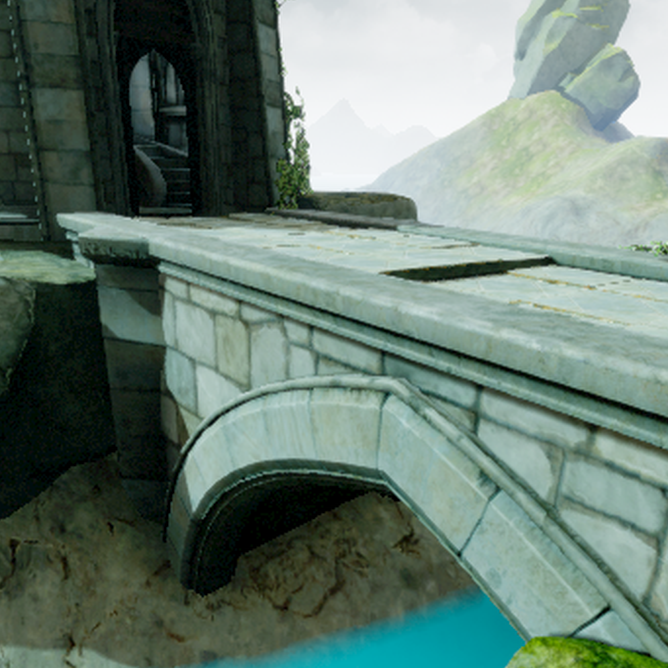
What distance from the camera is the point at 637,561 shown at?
9.61 feet

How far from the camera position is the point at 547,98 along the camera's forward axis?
63844mm

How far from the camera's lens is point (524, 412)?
3.40 meters

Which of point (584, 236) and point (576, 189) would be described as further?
point (576, 189)

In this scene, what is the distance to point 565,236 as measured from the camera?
43.7 meters

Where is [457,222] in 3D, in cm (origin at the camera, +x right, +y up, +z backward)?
(1090, 927, -5837)

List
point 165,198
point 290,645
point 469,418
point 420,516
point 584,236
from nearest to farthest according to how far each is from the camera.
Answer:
1. point 469,418
2. point 420,516
3. point 290,645
4. point 165,198
5. point 584,236

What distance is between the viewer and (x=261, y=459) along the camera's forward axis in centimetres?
560

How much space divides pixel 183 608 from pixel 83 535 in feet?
5.38

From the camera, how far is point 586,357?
296 cm

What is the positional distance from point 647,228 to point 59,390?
4129 centimetres

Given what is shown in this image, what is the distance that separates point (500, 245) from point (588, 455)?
15.7ft

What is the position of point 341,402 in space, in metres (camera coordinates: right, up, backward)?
(0.06, -0.52, -4.53)

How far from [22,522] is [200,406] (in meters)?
3.22

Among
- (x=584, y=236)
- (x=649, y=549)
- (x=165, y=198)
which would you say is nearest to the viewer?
(x=649, y=549)

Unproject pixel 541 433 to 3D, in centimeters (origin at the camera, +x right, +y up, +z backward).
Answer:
(111, -55, -332)

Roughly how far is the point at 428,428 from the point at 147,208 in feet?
34.6

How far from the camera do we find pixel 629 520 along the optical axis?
2.96 meters

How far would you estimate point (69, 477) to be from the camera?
8.26 metres

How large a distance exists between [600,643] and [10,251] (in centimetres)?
939

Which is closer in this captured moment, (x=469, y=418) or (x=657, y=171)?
(x=469, y=418)

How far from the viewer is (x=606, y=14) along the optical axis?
66787 millimetres

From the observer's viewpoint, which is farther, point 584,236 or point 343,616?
point 584,236
